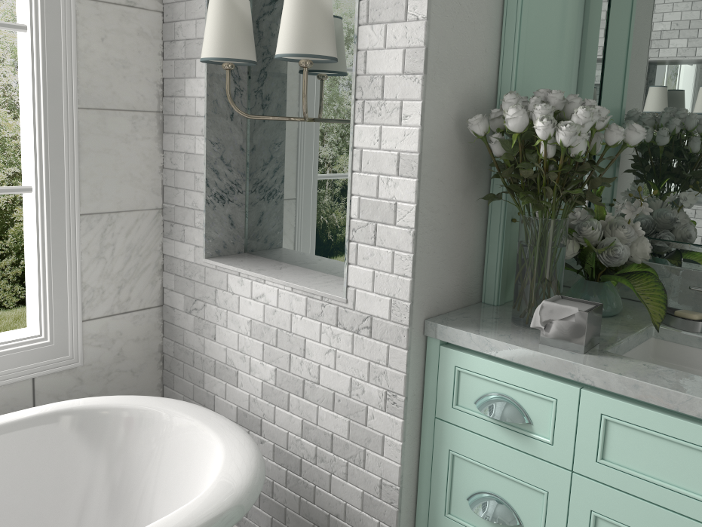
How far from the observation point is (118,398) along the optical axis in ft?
7.20

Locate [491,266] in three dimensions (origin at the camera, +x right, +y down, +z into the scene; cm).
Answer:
(43, 1, 203)

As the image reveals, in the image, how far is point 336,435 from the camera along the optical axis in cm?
207

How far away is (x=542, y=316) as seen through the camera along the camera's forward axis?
167 cm

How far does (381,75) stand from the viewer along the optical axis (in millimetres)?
1773

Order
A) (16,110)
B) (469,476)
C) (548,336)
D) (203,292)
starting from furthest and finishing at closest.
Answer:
(16,110) > (203,292) > (469,476) > (548,336)

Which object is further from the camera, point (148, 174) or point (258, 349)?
point (148, 174)

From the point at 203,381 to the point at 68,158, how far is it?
930 mm

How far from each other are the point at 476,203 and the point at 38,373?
1.59 metres

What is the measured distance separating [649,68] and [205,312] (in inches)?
67.5

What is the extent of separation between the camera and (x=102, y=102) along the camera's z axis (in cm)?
232

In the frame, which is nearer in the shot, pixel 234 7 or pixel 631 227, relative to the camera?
pixel 631 227

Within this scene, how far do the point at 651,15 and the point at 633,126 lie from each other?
1.77 ft

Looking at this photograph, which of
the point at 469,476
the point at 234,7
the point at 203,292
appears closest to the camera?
the point at 469,476

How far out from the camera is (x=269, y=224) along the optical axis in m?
2.44

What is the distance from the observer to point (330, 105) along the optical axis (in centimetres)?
216

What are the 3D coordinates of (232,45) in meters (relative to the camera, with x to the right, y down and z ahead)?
(-0.37, -0.68, 2.06)

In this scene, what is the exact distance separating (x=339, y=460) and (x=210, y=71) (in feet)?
4.47

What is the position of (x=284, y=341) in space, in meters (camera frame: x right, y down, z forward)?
(-0.21, 0.25, 2.18)

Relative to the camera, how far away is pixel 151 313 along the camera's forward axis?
262 cm

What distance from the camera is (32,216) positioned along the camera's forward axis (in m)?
2.25

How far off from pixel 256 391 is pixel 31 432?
69 cm

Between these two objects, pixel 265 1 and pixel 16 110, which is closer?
pixel 265 1
